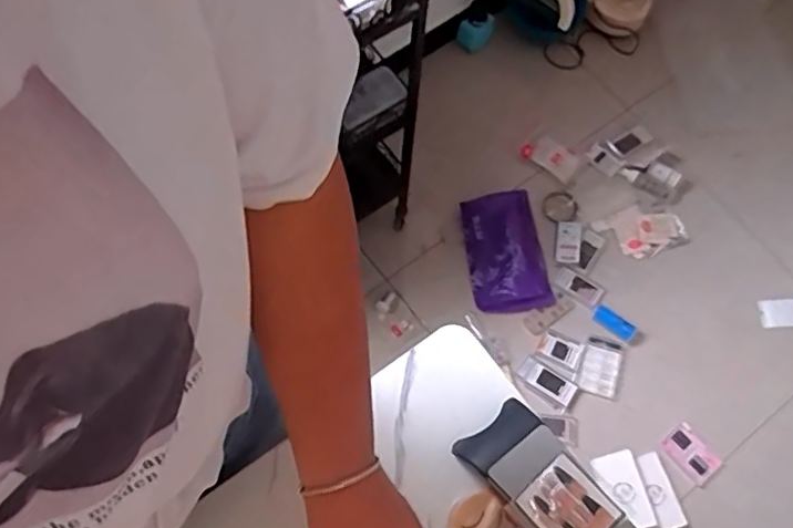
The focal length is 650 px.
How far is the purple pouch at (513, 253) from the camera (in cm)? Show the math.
Endpoints: (486, 195), (518, 314)
True size ≈ 28.8 cm
Size in pixels = √((518 − 486)² + (314 − 195)²) = 123 px
Distance from the camera = focal length × true size / size in pixels = 650 × 28.8 / 123 = 152.2 cm
